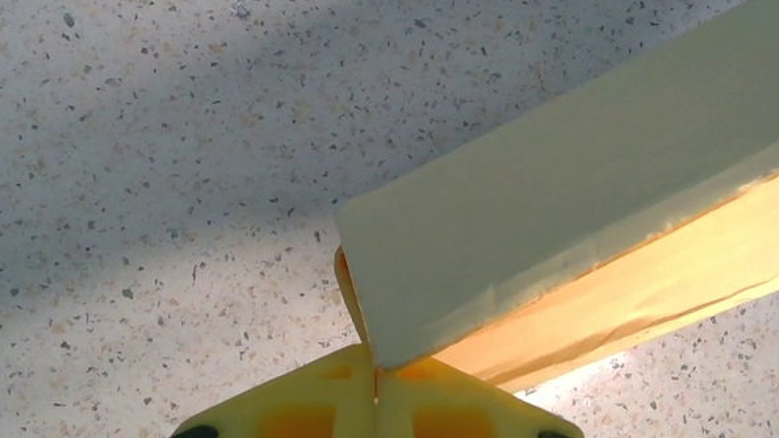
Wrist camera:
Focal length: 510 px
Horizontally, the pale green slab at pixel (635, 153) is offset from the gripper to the right.
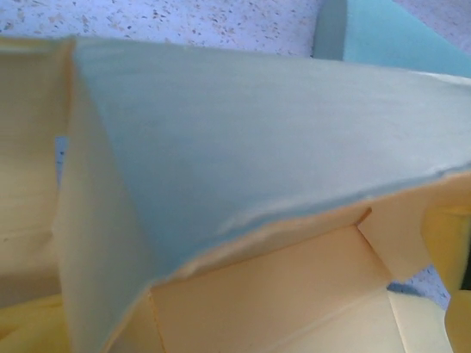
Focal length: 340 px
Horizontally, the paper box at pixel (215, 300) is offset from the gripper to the left.
